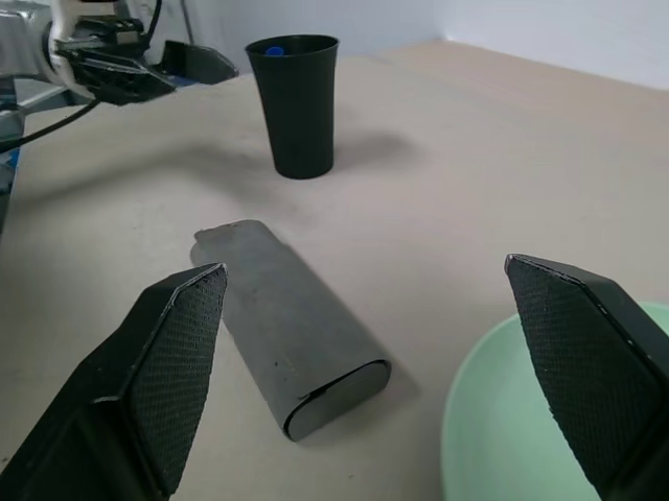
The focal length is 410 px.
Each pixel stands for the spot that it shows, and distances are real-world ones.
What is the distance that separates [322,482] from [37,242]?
11.83 inches

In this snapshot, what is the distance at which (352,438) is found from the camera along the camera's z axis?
0.190 metres

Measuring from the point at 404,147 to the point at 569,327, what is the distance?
0.363 meters

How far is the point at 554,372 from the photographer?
8.1cm

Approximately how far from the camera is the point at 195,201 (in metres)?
0.364

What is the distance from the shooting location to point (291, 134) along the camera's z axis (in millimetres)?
354

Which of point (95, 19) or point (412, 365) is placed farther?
point (95, 19)

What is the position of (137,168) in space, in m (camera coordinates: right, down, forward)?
(-0.196, -0.084, 0.422)

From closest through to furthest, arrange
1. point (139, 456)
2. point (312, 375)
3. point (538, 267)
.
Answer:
point (139, 456) → point (538, 267) → point (312, 375)

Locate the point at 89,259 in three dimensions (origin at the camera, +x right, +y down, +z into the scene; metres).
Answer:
(-0.181, 0.007, 0.310)

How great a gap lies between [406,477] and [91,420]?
15.3 cm

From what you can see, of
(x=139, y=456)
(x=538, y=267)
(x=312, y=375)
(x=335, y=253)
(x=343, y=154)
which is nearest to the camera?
(x=139, y=456)

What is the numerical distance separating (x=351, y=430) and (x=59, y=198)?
13.91 inches

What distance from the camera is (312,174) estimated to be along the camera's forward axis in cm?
38.2

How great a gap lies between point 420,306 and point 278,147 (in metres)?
0.199

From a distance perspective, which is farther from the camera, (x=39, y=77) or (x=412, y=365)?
(x=39, y=77)

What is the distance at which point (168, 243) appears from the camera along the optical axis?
31.9 centimetres

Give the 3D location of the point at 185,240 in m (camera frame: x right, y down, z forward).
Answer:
(-0.111, -0.007, 0.321)

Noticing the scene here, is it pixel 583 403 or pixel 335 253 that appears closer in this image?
pixel 583 403

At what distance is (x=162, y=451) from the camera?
66mm

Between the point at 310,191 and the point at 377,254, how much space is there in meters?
0.106

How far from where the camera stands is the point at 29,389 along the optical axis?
0.732ft

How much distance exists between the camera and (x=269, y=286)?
0.790 ft
